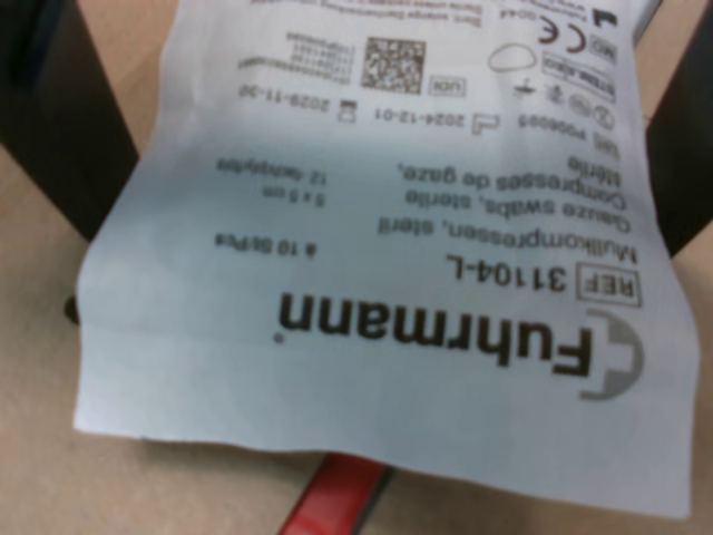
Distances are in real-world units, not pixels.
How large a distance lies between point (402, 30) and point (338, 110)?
17 mm

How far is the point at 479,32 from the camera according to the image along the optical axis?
0.097 metres

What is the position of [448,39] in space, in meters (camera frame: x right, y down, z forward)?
(0.013, -0.032, 0.098)

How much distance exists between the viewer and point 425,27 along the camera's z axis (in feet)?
0.325

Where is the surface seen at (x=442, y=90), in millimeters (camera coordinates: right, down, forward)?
(11, -24, 94)

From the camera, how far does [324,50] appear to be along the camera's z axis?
9.8cm

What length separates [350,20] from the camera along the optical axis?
100 mm

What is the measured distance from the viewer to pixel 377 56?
0.098 m

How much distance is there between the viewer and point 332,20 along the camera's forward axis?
0.101m

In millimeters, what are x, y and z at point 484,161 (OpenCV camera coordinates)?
(16, -14, 89)

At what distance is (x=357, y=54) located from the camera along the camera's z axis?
9.8 centimetres

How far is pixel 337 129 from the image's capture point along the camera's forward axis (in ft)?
0.303

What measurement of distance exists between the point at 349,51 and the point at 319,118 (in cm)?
1.2

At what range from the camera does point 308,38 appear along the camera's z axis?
9.9 centimetres

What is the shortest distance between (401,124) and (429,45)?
14 millimetres
